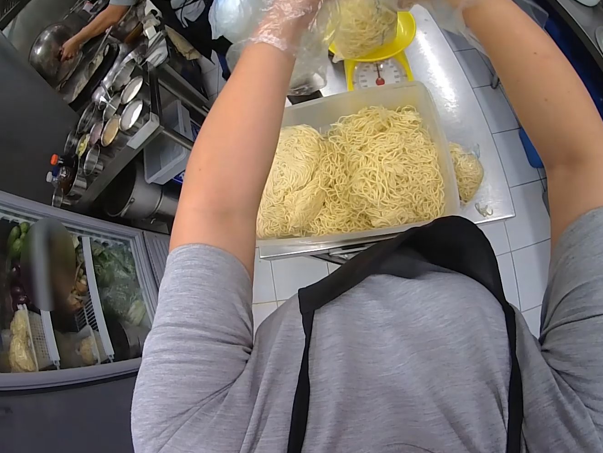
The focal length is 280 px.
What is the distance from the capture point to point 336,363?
0.171 meters

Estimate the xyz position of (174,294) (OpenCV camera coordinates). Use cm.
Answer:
(-9.0, 4.9, 18.1)

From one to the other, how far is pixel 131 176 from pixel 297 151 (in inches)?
41.67

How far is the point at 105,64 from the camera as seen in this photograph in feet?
3.319

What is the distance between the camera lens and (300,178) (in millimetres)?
460

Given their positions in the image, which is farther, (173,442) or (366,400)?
(366,400)

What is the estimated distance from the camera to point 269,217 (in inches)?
18.18

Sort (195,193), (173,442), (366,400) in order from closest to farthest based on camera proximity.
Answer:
(173,442)
(366,400)
(195,193)

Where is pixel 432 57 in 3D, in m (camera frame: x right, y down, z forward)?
(0.294, -0.375, 0.494)

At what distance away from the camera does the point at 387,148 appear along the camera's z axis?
400mm

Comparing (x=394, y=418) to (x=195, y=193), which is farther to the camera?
(x=195, y=193)

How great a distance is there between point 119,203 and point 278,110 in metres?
1.289

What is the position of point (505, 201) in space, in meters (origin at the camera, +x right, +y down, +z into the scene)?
(0.365, -0.043, 0.405)

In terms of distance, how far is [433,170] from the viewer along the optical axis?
40.3 cm

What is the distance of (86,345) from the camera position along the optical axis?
0.764 metres

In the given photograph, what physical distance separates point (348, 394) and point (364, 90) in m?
0.474

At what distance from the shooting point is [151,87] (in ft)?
2.767

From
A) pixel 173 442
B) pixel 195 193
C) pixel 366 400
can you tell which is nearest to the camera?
pixel 173 442

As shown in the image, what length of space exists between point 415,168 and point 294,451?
1.286ft

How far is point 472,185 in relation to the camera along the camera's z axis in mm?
401

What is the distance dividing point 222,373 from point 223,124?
188mm

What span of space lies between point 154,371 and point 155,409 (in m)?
0.026
